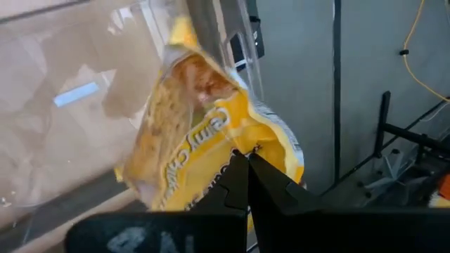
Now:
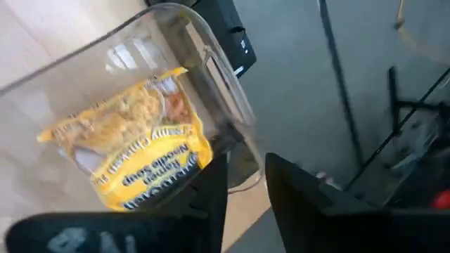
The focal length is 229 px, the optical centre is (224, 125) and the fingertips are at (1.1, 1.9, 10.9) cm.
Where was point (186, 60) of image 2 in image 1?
[205, 35]
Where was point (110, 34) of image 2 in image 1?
out of view
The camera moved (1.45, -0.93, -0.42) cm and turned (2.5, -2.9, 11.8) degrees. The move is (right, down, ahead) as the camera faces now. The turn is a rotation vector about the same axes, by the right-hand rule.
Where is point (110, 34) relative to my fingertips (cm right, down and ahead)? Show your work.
Same point in image 1: out of view, so can't triangulate
Depth by eye ≈ 21.5 cm
Right of the camera ≈ -10.8 cm
Down from the camera ≈ -8.7 cm
Offset = (right, down, depth) - fingertips = (-10.8, -8.7, 21.5) - (1.1, 1.9, 10.9) = (-11.9, -10.6, 10.6) cm
Is that point where the fingertips would close? no
